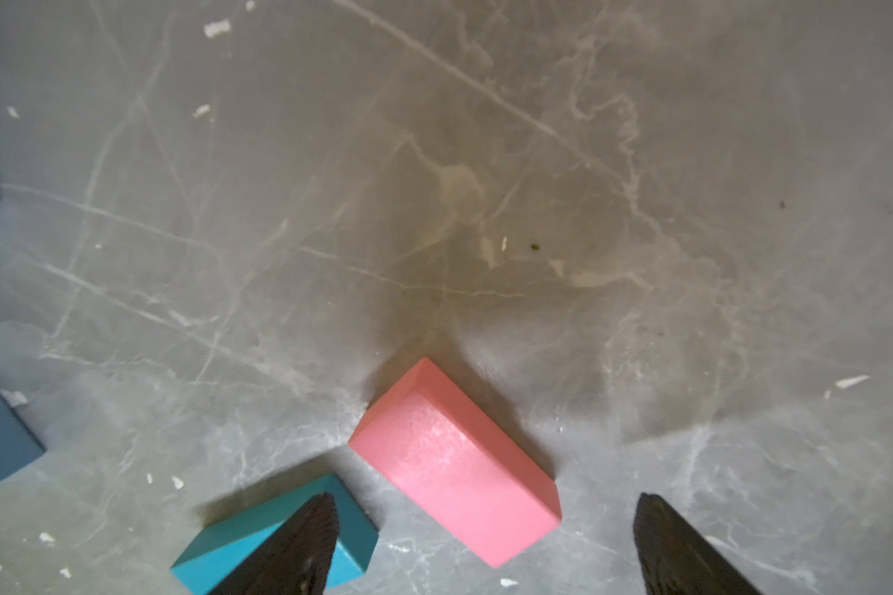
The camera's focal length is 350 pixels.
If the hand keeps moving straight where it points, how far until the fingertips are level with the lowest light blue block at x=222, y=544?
0.6 cm
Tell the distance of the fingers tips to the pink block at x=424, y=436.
2.5 cm
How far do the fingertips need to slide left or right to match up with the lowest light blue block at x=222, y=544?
Left: 8.2 cm
